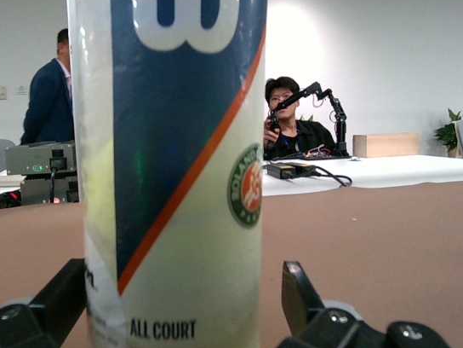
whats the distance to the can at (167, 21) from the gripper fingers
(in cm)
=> 12.2 cm
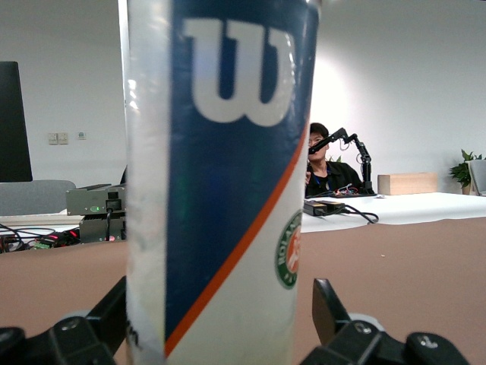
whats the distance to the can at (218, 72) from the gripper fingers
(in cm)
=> 12.3 cm
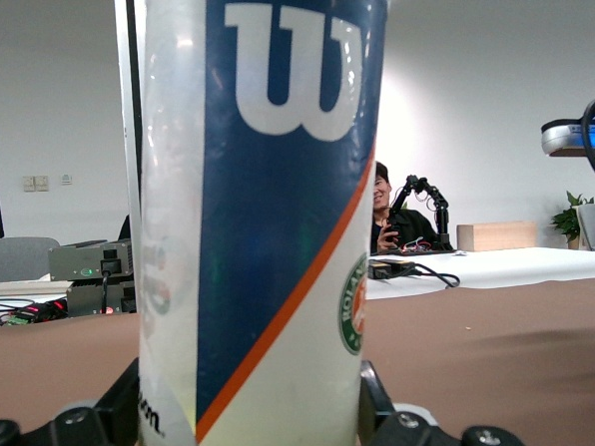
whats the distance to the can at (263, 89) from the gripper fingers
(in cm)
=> 12.3 cm
